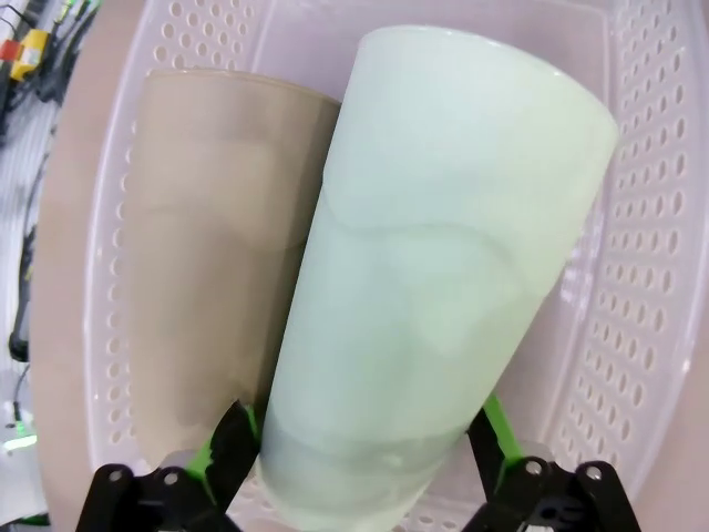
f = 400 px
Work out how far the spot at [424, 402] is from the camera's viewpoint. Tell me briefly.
Estimated at 10 centimetres.
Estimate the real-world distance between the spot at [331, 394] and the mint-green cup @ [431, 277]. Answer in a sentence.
It's about 4 centimetres.
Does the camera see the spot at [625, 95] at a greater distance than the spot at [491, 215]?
Yes.
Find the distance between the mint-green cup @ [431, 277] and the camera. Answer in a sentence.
The camera is 8 centimetres from the mint-green cup @ [431, 277].
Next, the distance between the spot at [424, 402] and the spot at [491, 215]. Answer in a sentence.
I'd say 5 centimetres.
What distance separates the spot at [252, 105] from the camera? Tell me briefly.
10 centimetres or so.
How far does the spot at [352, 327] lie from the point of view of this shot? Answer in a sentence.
It's roughly 9 centimetres from the lens.
